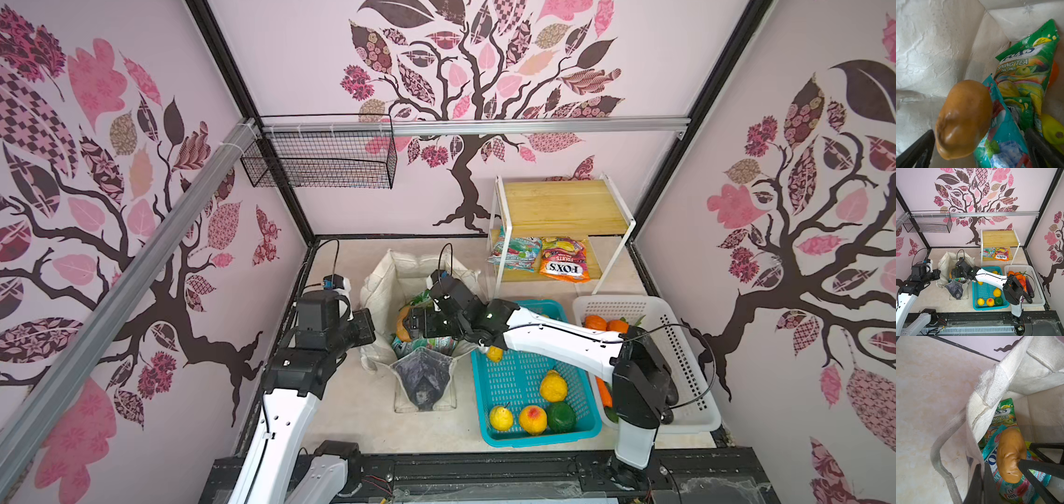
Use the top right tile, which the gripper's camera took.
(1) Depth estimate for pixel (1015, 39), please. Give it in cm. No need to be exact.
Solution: roughly 22 centimetres
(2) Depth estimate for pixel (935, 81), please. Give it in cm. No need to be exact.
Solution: roughly 15 centimetres
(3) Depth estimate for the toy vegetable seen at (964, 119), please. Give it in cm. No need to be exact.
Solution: roughly 9 centimetres
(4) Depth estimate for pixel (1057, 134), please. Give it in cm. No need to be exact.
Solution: roughly 10 centimetres
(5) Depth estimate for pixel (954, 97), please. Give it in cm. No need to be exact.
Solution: roughly 10 centimetres
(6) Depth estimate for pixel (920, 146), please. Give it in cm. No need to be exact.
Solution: roughly 8 centimetres
